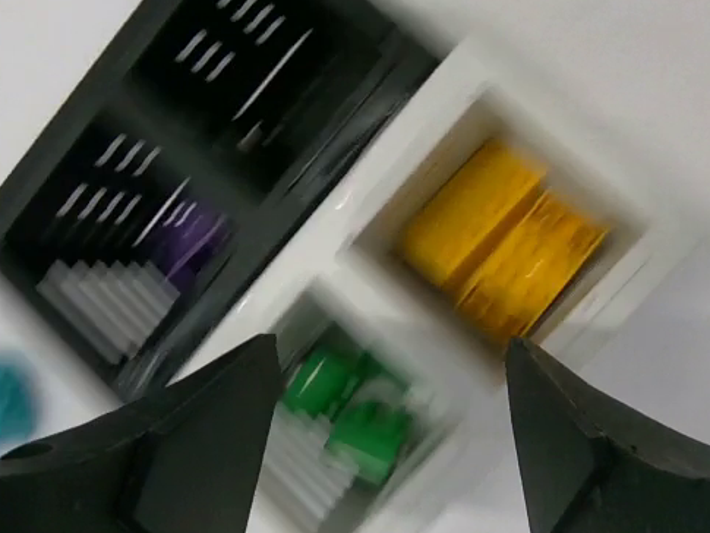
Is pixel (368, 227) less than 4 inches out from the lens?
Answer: no
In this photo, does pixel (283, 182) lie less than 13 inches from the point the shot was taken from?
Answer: yes
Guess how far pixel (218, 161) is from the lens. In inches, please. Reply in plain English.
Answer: Somewhere near 8.9 inches.
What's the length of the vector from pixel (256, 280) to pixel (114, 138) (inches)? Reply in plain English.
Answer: 3.5 inches
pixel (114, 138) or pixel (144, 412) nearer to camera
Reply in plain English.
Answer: It's pixel (144, 412).
